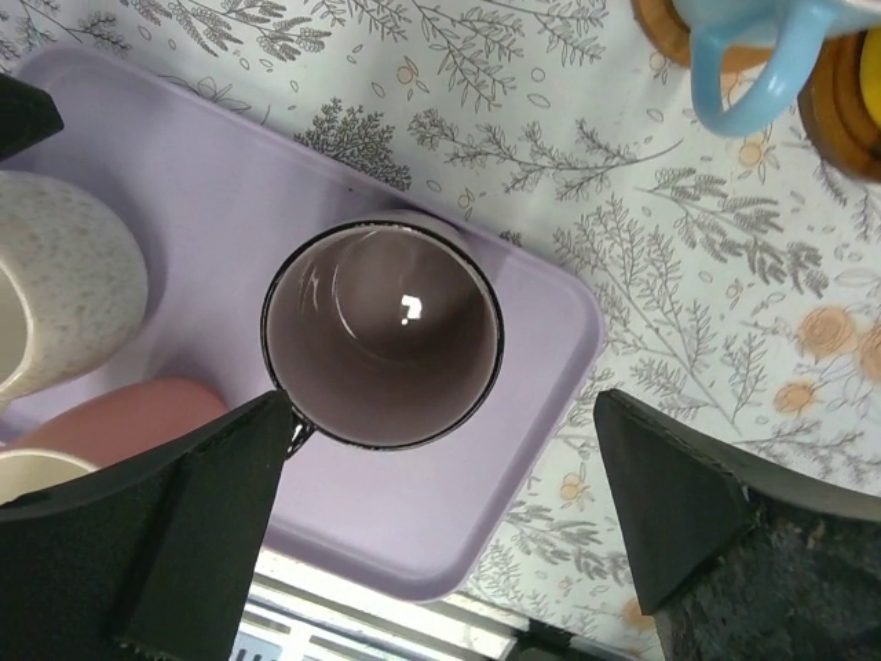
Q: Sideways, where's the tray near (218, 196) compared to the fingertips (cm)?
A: 11.3 centimeters to the left
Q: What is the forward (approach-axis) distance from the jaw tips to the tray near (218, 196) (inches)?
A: 5.7 inches
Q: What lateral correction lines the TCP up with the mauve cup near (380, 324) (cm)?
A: 3.2 centimeters to the left
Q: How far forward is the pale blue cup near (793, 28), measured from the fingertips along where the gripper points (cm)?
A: 8.4 centimeters
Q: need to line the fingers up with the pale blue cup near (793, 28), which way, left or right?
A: right
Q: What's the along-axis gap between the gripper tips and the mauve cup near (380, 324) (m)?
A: 0.097 meters
